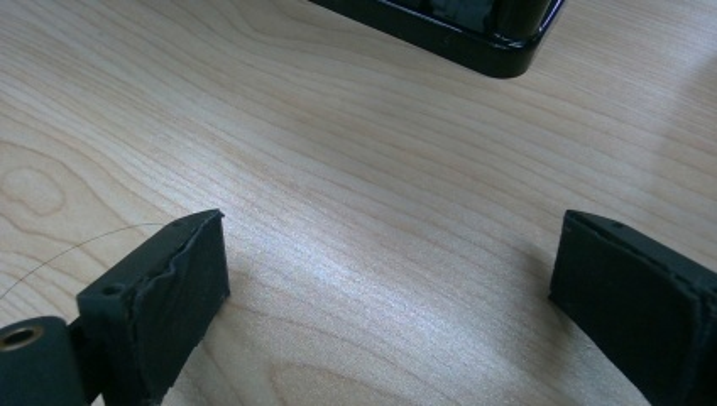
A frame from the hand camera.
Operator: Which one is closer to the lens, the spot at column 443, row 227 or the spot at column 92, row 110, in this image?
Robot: spot at column 443, row 227
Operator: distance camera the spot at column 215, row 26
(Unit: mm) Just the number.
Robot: 148
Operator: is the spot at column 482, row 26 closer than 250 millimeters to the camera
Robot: Yes.
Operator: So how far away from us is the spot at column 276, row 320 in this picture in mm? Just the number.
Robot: 94
